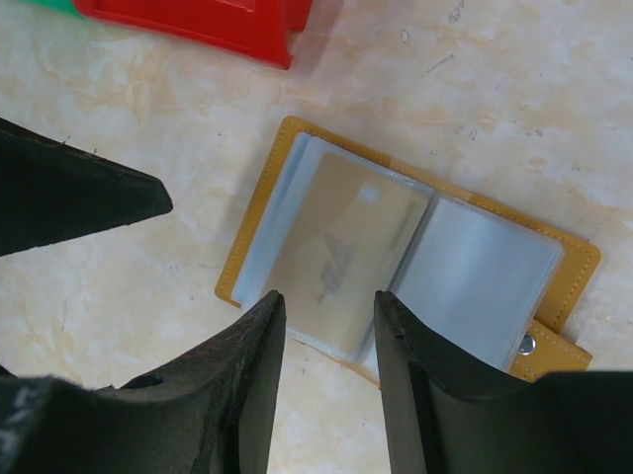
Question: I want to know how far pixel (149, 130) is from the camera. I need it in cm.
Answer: 25

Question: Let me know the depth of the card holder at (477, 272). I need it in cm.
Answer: 18

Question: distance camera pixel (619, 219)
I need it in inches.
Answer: 7

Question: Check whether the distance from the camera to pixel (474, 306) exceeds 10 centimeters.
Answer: yes

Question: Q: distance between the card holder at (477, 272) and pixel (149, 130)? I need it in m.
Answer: 0.20

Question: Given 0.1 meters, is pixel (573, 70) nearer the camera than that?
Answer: no

